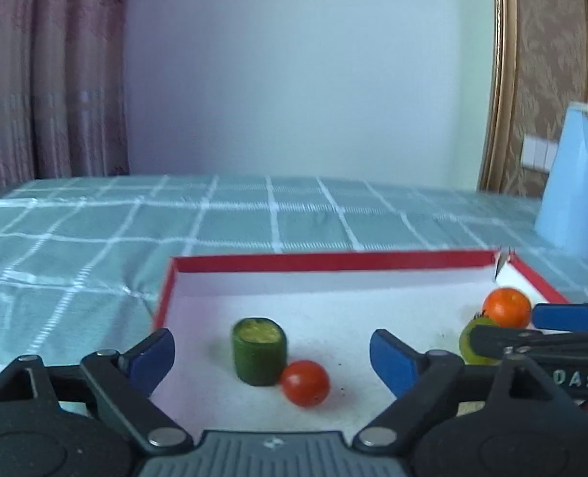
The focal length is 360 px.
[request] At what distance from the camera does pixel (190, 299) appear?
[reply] 26.8 cm
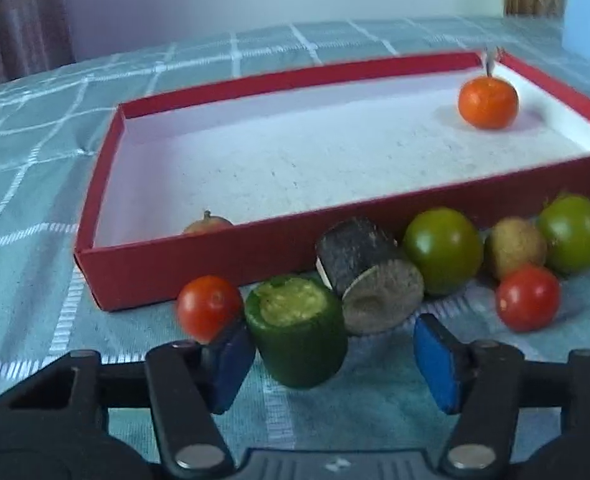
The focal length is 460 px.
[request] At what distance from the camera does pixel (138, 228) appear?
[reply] 24.4 cm
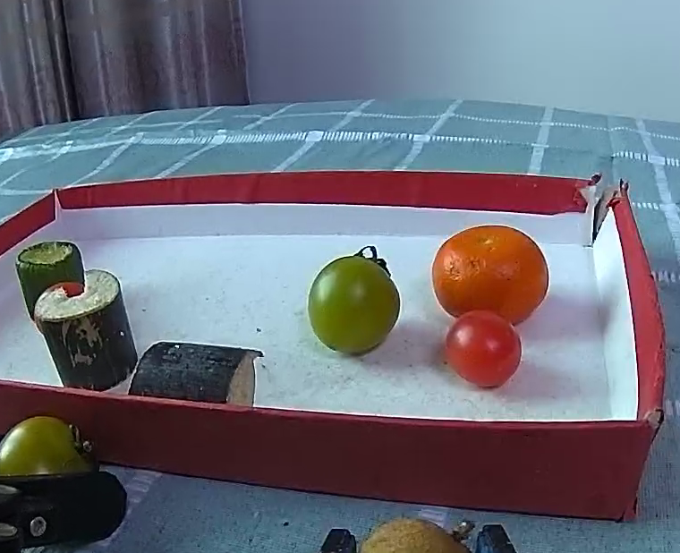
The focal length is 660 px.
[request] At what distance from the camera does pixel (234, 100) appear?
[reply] 146.9 cm
